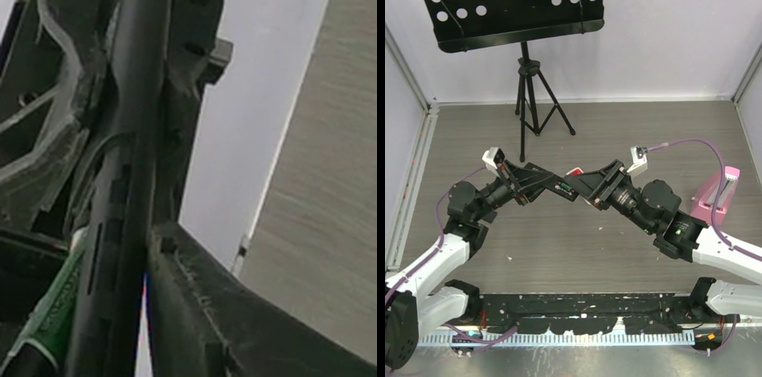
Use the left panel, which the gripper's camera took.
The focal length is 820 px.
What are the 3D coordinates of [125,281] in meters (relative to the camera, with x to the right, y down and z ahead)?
(-0.011, 0.016, 0.140)

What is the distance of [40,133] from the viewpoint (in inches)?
8.99

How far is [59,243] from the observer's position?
247 millimetres

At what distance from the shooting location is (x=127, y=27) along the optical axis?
0.201 m

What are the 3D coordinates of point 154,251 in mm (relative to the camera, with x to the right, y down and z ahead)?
(-6, 10, 134)

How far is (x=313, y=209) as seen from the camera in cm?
66.2

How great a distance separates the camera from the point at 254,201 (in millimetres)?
820

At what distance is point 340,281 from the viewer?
2.004 feet

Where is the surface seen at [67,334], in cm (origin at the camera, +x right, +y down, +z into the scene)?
(-2.1, 2.4, 13.7)

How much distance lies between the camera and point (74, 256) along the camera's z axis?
150 millimetres

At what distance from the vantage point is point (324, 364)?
0.279 ft

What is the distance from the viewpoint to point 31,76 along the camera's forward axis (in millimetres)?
256

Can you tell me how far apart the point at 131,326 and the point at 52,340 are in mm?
13
